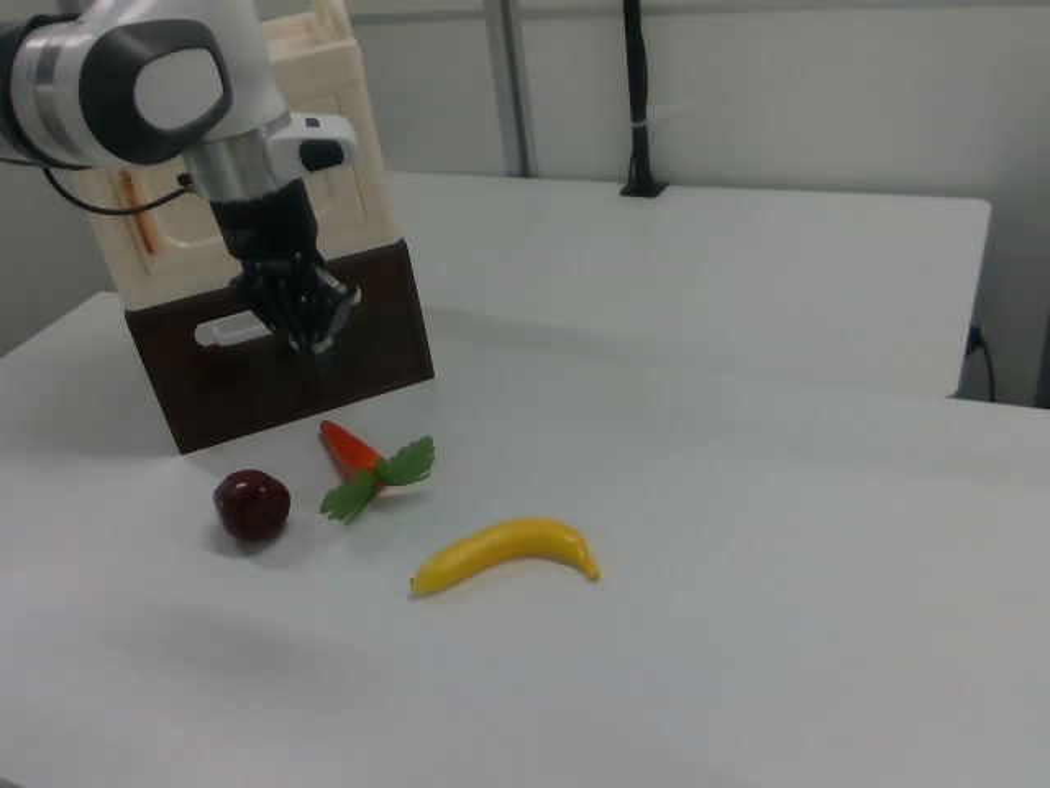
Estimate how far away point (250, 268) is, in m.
0.838
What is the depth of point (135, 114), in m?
0.634
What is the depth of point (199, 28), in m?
0.674
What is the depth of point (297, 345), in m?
0.866
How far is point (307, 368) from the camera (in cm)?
87.8
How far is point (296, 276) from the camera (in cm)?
81.1
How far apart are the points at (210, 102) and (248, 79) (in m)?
0.054
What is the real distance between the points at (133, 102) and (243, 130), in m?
0.106
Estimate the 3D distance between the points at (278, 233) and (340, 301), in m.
0.072
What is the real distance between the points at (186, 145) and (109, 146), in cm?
5.4
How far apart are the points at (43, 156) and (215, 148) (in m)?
0.115
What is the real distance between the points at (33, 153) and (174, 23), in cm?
13.5
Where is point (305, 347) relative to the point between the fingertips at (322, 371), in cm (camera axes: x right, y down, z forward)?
-0.8, -2.1, -2.8
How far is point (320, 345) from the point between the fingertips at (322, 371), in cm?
3.7
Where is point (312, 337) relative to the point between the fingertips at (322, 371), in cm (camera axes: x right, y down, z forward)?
0.0, -2.8, -4.0
